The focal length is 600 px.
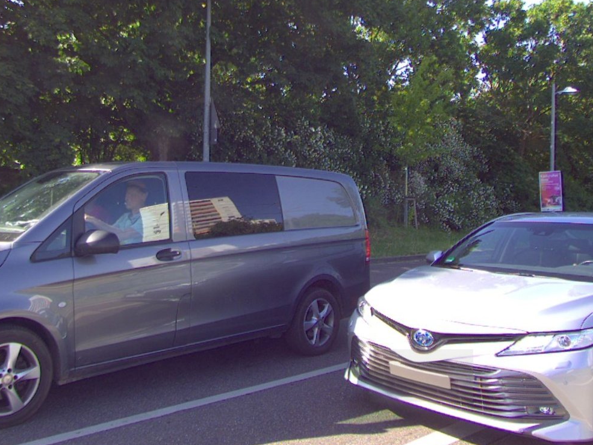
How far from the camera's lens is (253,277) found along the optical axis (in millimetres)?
5406

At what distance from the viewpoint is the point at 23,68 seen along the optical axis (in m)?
12.2

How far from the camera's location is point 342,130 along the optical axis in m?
25.2

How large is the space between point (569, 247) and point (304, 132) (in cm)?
1519

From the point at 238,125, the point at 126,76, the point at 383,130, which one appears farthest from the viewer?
the point at 383,130

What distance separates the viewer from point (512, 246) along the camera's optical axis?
6360 mm

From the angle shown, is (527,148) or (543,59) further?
(527,148)

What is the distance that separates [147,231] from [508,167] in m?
29.1

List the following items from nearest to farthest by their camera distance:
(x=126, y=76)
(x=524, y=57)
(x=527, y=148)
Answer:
(x=126, y=76) < (x=524, y=57) < (x=527, y=148)

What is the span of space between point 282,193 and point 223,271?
110 centimetres

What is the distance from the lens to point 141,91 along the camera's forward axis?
42.8 feet

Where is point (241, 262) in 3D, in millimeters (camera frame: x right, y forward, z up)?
(-503, 5327, -341)

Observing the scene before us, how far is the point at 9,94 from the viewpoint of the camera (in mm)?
11297

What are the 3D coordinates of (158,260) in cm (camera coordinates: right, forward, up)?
(-110, 463, -29)

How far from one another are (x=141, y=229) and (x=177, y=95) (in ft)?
40.0

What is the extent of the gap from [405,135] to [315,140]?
392 cm

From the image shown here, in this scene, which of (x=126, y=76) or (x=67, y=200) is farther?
(x=126, y=76)

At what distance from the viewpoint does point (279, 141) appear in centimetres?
2171

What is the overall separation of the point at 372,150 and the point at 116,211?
20.7m

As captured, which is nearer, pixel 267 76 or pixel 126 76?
pixel 126 76

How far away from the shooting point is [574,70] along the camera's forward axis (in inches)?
1201

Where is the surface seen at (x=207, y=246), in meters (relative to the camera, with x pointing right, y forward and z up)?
(-0.76, 5.05, -0.20)

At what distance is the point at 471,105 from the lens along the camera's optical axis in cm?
3119
